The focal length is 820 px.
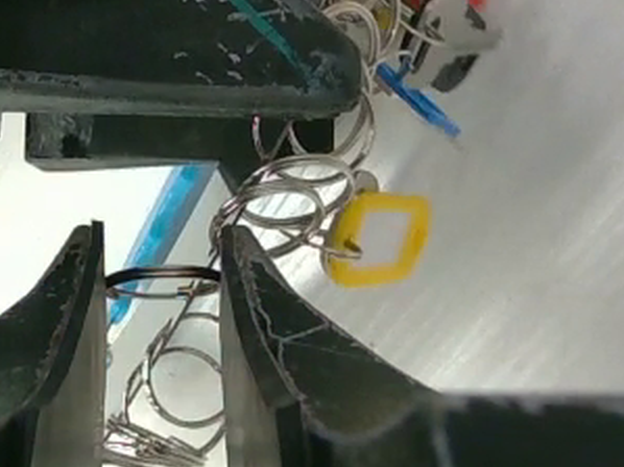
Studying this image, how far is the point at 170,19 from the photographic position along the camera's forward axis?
0.463 feet

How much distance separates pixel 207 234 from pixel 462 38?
10.3 centimetres

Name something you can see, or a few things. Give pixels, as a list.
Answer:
- keys [428,3]

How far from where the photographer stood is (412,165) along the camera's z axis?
9.81 inches

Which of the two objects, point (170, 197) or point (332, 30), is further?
point (170, 197)

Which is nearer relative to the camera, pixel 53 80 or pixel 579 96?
pixel 53 80

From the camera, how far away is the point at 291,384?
0.265 feet

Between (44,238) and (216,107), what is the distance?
17.8 cm

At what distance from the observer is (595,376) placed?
237 millimetres

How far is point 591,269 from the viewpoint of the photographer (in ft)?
0.770

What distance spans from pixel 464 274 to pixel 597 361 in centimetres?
4.0

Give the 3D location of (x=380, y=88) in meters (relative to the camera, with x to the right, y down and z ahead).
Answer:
(0.020, -0.044, 0.247)

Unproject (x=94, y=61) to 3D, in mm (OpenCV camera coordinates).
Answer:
(-38, -30, 139)

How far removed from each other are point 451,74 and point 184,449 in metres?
0.149

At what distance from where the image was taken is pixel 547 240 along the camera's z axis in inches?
9.37

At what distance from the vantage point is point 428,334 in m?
0.251

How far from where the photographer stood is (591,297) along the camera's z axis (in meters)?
0.235
